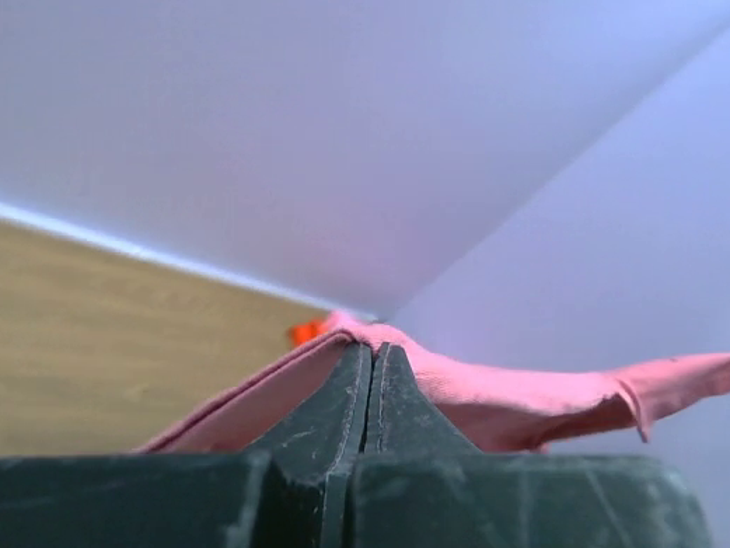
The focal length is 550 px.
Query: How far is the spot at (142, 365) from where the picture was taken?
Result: 74.6cm
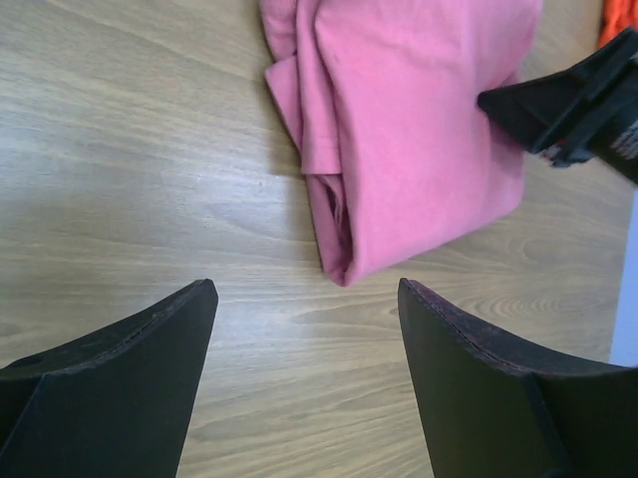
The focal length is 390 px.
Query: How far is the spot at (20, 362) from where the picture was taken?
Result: 7.4cm
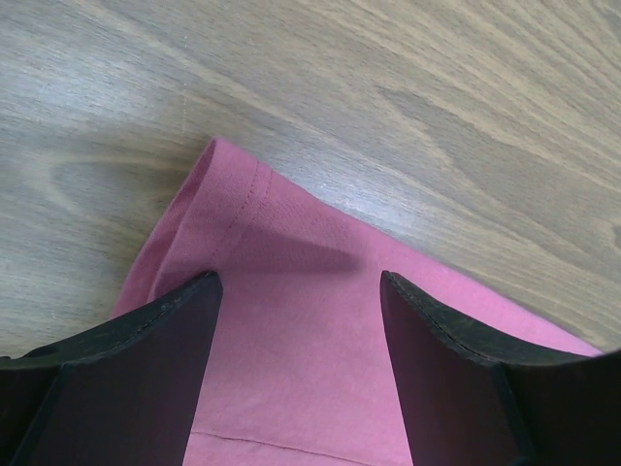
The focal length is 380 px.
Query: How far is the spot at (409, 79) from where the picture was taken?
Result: 16.6cm
